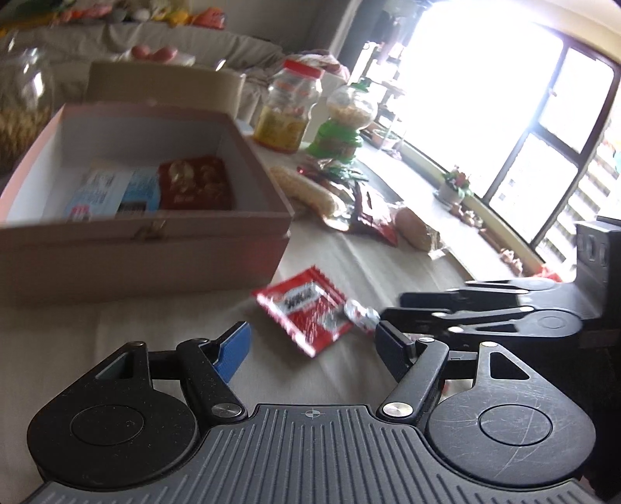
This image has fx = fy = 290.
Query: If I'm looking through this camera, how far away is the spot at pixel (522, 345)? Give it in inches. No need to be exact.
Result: 5 inches.
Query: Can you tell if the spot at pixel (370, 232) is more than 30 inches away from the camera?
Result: No.
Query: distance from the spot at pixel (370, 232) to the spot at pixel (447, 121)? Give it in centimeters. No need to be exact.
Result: 305 centimeters.
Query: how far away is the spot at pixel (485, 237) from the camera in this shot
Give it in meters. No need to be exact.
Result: 2.29 meters.
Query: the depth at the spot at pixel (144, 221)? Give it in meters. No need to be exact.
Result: 0.13 meters.
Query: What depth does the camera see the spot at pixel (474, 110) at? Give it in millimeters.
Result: 2358 millimeters.
